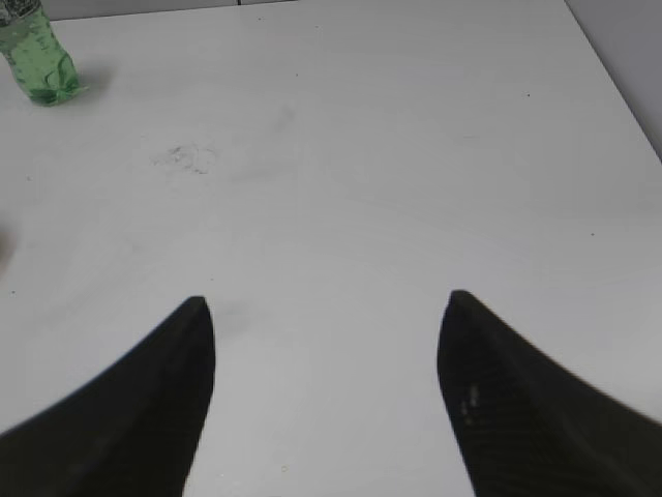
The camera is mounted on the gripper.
- Compute the depth of the spot at (68,440) in camera coordinates. Answer in centimeters. Reply in plain English.
- The depth of the spot at (68,440) is 6.5 centimeters.
- So which is further, the spot at (374,315) or the spot at (3,449)? Reply in plain English.
- Between the spot at (3,449) and the spot at (374,315), the one that lies farther from the camera is the spot at (374,315).
- How far apart are the spot at (374,315) and the spot at (637,441) in real space, point to point in centimeters? Reply in plain English.
- A straight line from the spot at (374,315) to the spot at (637,441) would be 30.5 centimeters long.
